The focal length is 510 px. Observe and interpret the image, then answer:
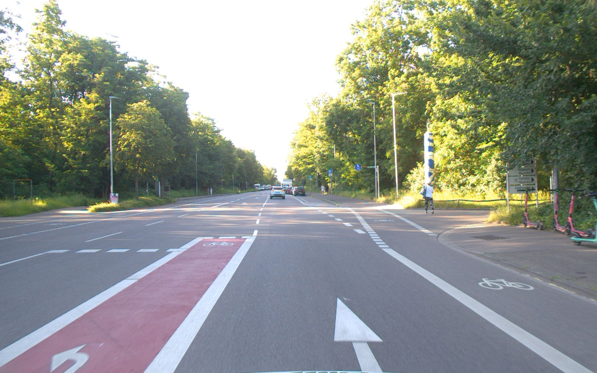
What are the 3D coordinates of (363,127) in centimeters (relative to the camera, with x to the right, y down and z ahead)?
(630, -540, 4878)

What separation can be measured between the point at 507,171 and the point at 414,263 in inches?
272

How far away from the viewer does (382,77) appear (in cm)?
5013

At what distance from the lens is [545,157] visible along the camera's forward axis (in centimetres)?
1558

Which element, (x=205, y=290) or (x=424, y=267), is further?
(x=424, y=267)

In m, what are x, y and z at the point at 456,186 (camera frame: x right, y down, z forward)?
(11.66, 0.02, 37.23)

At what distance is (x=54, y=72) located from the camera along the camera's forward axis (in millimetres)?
54857

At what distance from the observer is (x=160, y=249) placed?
12.3m

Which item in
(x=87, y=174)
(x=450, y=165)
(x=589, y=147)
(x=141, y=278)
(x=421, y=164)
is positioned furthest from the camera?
(x=87, y=174)

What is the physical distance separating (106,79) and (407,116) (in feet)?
108

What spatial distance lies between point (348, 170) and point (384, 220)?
45450mm

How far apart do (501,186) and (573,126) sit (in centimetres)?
2037

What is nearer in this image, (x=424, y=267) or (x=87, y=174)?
(x=424, y=267)

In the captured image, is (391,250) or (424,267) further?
(391,250)

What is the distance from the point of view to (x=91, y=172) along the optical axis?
53.6 m

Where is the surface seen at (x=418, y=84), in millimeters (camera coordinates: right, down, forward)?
(10637, -8647, 44799)

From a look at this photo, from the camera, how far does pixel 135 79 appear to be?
196 feet

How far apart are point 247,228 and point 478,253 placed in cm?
848

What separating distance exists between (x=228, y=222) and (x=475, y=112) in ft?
35.4

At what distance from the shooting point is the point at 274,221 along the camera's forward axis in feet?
70.9

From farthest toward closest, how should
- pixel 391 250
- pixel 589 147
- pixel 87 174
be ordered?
pixel 87 174
pixel 589 147
pixel 391 250

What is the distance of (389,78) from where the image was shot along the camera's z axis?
158ft

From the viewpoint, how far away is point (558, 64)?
12.1 metres
